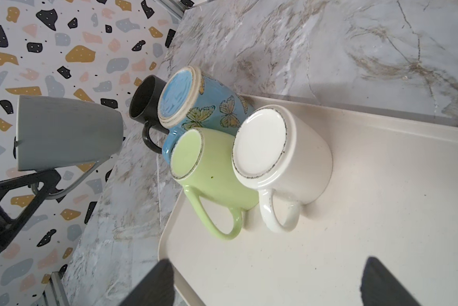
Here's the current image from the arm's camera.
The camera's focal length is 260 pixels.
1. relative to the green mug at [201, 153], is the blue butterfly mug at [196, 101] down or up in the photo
up
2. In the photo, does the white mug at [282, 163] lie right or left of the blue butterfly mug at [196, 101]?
right
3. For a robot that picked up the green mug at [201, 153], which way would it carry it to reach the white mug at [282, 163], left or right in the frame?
right
